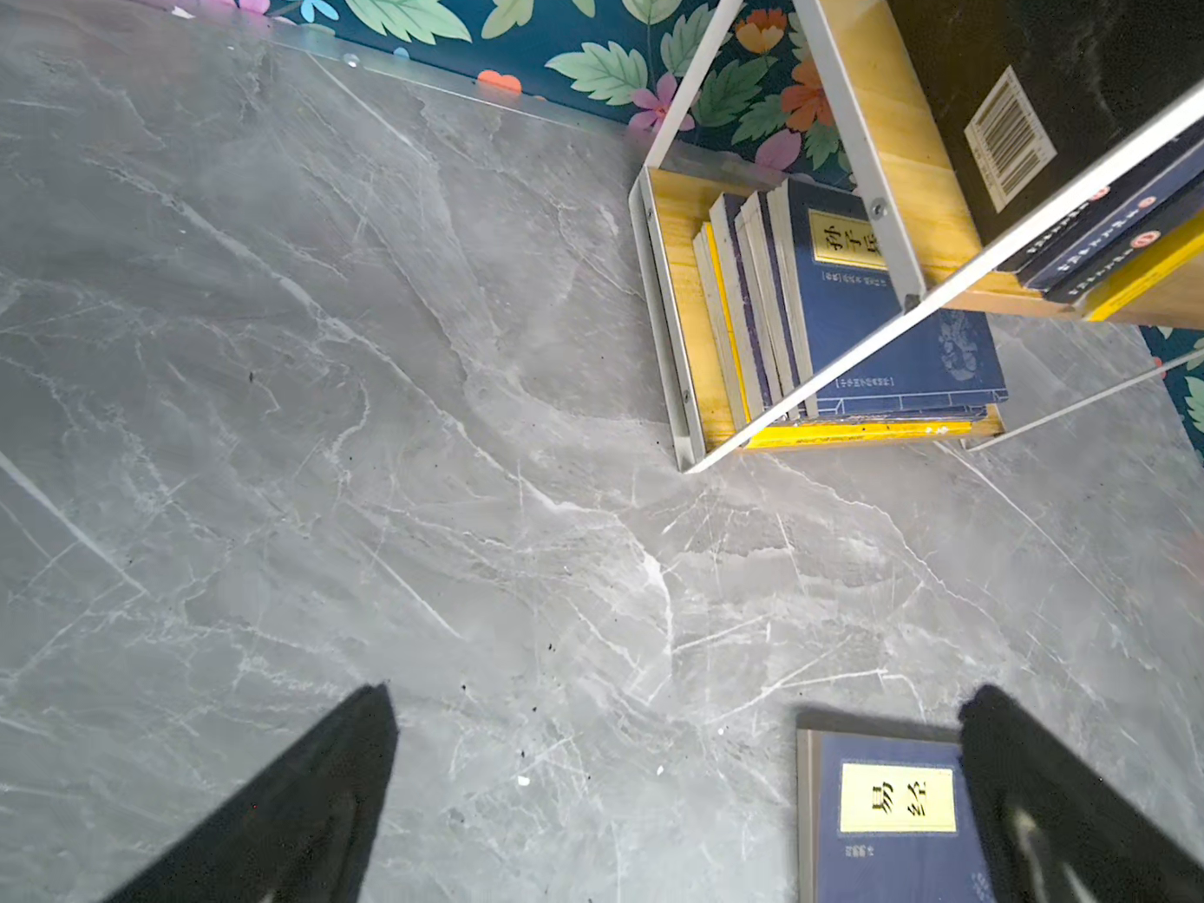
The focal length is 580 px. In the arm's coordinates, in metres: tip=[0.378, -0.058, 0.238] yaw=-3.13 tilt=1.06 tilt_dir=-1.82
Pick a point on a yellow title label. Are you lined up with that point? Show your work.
Yellow title label: pixel (898, 800)
Going straight down, the gripper lands at: (466, 750)
Offset right in the picture ≈ 0.247 m
Offset up in the picture ≈ -0.024 m
Picture right, in the arm's axes = (cos(yaw), sin(yaw)) = (cos(-3.13), sin(-3.13)) = (-1.000, -0.012)
Picture up, in the arm's axes = (-sin(yaw), cos(yaw)) = (0.012, -1.000)
Move = offset right * picture right + offset up * picture up = 0.247 * (-1.000, -0.012) + (-0.024) * (0.012, -1.000) = (-0.247, 0.021) m
Goal = tip + move = (0.378, -0.058) + (-0.247, 0.021) = (0.131, -0.037) m
Distance to move = sqrt((-0.247)^2 + 0.021^2) = 0.248 m
Lined up (within 0.02 m)? 0.248 >= 0.02, so no
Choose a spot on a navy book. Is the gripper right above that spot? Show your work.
Navy book: pixel (932, 369)
Going straight down, the gripper lands at: (466, 750)
Offset right in the picture ≈ 0.242 m
Offset up in the picture ≈ 0.199 m
Picture right, in the arm's axes = (cos(yaw), sin(yaw)) = (cos(-3.13), sin(-3.13)) = (-1.000, -0.012)
Picture up, in the arm's axes = (-sin(yaw), cos(yaw)) = (0.012, -1.000)
Move = offset right * picture right + offset up * picture up = 0.242 * (-1.000, -0.012) + 0.199 * (0.012, -1.000) = (-0.240, -0.202) m
Goal = tip + move = (0.378, -0.058) + (-0.240, -0.202) = (0.138, -0.260) m
Distance to move = sqrt((-0.240)^2 + (-0.202)^2) = 0.314 m
Lined up (within 0.02 m)? 0.314 >= 0.02, so no
